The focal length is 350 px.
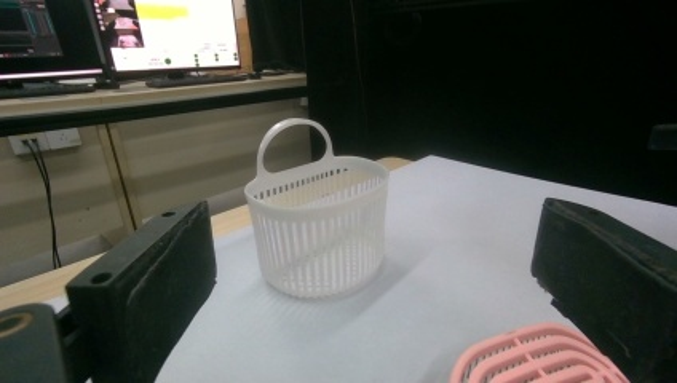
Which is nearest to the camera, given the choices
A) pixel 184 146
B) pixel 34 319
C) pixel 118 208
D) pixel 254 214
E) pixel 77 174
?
pixel 34 319

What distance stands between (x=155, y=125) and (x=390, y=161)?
3.338 ft

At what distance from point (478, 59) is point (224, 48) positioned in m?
1.191

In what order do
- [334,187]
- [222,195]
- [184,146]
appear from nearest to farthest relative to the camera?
[334,187] < [184,146] < [222,195]

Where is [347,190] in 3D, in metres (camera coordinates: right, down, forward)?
(0.011, 0.000, 0.363)

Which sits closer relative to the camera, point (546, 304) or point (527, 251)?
point (546, 304)

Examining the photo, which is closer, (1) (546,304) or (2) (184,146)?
(1) (546,304)

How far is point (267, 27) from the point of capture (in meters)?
1.878

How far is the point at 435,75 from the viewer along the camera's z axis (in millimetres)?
1227

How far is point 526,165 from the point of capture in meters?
1.038

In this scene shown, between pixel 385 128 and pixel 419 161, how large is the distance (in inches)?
33.69

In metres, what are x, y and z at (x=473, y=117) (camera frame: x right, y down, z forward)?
(0.450, -0.243, 1.139)

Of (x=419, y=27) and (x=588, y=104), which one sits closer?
(x=588, y=104)

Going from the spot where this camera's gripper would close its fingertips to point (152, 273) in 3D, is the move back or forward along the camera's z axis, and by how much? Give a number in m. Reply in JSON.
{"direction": "back", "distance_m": 0.047}

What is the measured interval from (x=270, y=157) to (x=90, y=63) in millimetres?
817

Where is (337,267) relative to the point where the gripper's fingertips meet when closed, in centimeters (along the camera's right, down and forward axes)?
(-1.0, 5.6, 17.2)

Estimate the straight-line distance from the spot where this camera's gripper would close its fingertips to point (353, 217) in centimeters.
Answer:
16.4

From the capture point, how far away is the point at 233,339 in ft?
0.851

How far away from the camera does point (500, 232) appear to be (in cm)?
40.2

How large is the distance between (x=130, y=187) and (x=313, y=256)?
128.8cm

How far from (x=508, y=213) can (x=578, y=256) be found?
1.333ft

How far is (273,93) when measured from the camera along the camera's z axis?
126.3cm

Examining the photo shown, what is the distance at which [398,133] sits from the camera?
4.655 ft

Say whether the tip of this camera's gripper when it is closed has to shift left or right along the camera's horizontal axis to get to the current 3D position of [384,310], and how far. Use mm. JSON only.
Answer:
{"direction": "right", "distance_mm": 28}

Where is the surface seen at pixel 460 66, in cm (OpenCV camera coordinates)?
(41.0, -41.4, 114.2)

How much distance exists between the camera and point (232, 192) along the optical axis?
1.622 metres

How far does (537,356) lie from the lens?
0.203m
